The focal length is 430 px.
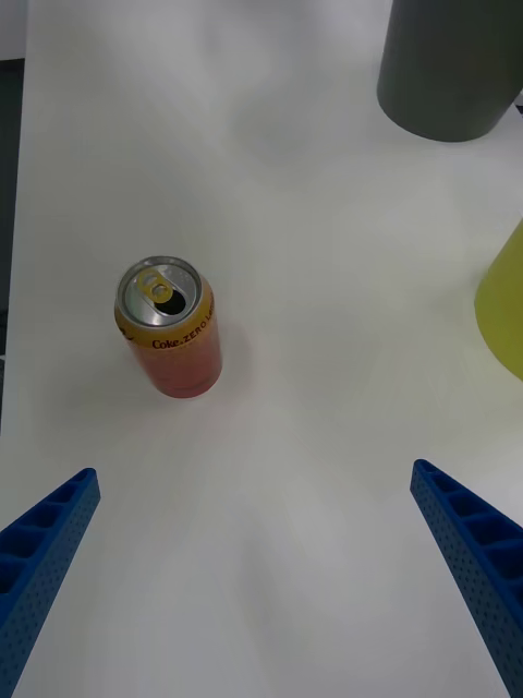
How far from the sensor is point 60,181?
1.535 ft

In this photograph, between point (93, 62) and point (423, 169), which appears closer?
point (423, 169)

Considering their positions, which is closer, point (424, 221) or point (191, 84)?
point (424, 221)

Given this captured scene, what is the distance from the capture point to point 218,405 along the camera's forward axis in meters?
0.364

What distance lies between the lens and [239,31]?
0.600 m

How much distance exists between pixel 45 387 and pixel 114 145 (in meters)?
0.299

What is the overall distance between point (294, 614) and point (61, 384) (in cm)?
26.0

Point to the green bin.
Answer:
[503,300]

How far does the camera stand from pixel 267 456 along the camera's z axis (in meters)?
0.348

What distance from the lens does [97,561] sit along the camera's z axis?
310mm

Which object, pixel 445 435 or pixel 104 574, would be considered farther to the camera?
pixel 445 435

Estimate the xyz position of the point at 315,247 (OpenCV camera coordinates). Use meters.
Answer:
(0.060, -0.108, 0.441)

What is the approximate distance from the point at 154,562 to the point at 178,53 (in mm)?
615

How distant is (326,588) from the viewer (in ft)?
1.015

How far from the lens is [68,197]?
1.503 feet

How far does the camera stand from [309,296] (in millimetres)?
416

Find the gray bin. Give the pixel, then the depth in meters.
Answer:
(452, 64), 0.429 meters

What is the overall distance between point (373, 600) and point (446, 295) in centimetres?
28.1

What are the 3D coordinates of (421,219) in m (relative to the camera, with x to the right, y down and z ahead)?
(0.177, -0.143, 0.460)
